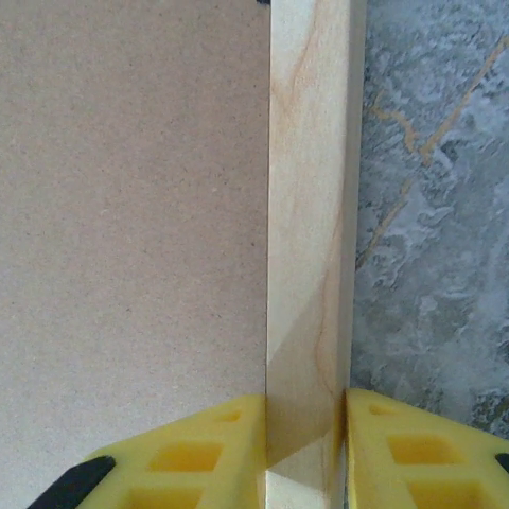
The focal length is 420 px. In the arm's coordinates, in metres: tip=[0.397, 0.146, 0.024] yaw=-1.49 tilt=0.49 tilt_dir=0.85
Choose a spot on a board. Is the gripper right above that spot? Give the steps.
Board: pixel (318, 34)
Going straight down, the gripper lands at: (305, 411)
Gap right in the picture ≈ 0.007 m
Gap up in the picture ≈ 0.078 m
Picture right, in the arm's axes = (cos(yaw), sin(yaw)) = (cos(-1.49), sin(-1.49)) = (0.081, -0.997)
Picture up, in the arm's axes = (-sin(yaw), cos(yaw)) = (0.997, 0.081)
Move = gap right × picture right + gap up × picture up = 0.007 × (0.081, -0.997) + 0.078 × (0.997, 0.081) = (0.078, -0.001) m
Goal = tip + move = (0.397, 0.146) + (0.078, -0.001) = (0.475, 0.145) m
Distance to move = √(0.078² + (-0.001)²) = 0.078 m
Lined up (within 0.02 m)? 0.078 ≥ 0.02, so no
